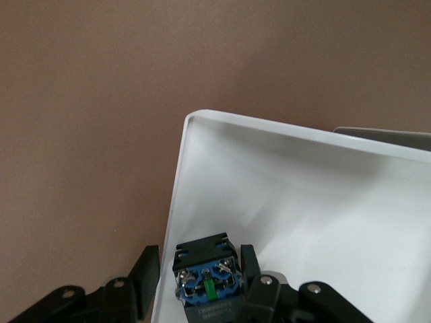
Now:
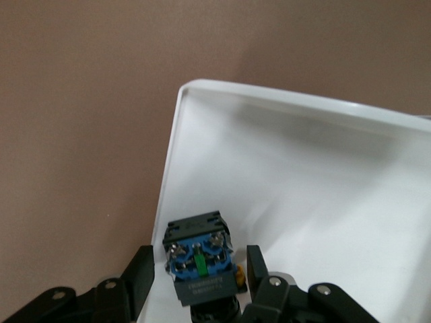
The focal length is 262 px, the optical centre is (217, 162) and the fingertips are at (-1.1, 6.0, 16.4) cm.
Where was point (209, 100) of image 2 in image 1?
[213, 126]
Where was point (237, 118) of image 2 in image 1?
[239, 141]
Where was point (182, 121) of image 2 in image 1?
[189, 146]
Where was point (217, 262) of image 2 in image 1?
[225, 286]
